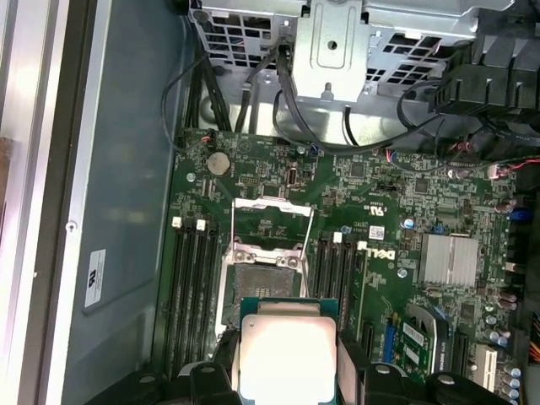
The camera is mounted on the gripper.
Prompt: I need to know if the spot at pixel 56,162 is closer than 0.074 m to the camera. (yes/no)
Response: no

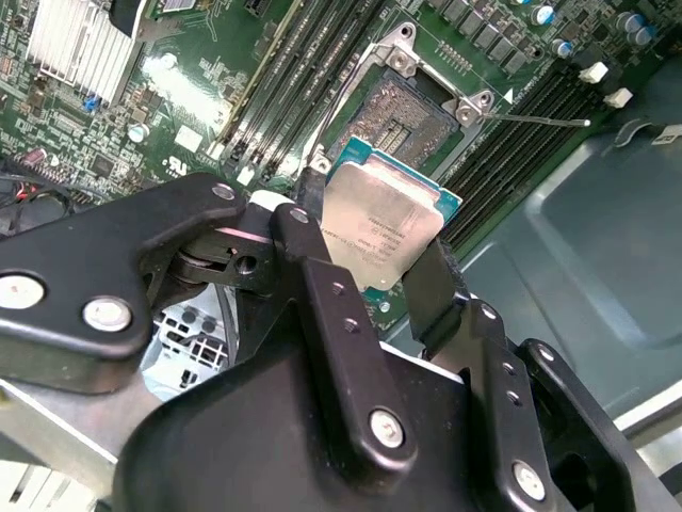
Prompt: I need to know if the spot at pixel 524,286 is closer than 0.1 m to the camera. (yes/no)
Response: no

